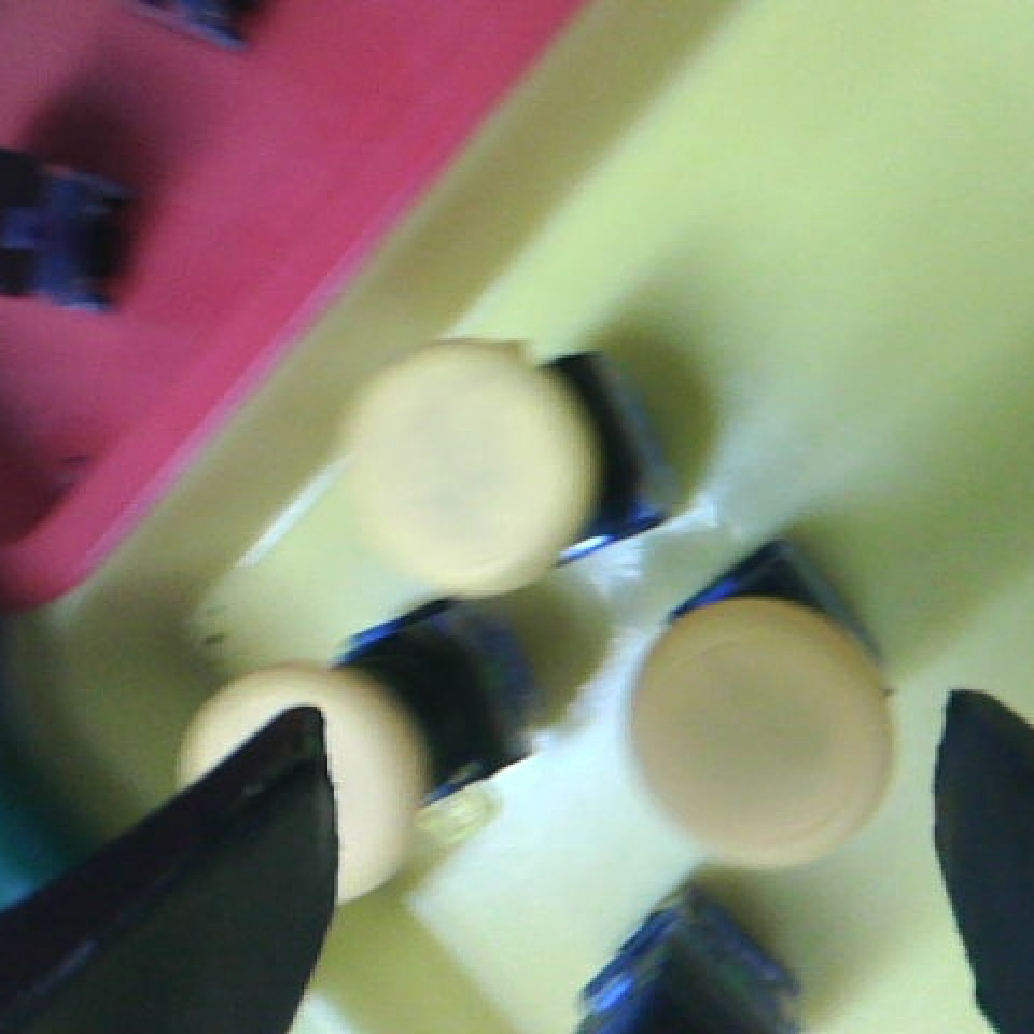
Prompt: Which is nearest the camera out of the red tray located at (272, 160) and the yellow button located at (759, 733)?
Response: It's the yellow button.

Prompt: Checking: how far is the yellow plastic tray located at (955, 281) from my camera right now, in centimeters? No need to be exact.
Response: The yellow plastic tray located at (955, 281) sits about 21 cm away.

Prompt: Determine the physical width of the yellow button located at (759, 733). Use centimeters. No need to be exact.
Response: 4 cm wide.

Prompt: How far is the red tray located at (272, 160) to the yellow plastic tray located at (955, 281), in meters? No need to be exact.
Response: 0.15 m or so.

